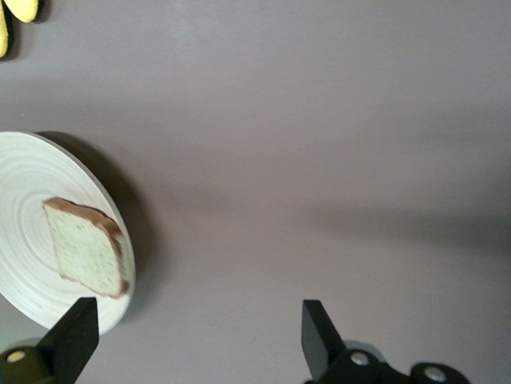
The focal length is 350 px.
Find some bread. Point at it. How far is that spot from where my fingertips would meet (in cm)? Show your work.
Where the fingertips would meet: at (203, 307), depth: about 16.4 cm
Bread: at (91, 246), depth: about 41.1 cm
Forward = object depth - fingertip depth = 41.1 - 16.4 = 24.7 cm
Right of the fingertips: about -14.9 cm
Down from the fingertips: about 1.9 cm
Straight-line distance = sqrt(forward^2 + right^2 + down^2) = sqrt(24.7^2 + (-14.9)^2 + 1.9^2) = 28.9 cm
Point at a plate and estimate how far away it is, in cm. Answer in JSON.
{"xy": [11, 170], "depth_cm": 45.8}
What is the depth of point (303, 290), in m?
0.391
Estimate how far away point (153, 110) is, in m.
0.387
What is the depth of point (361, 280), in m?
0.363
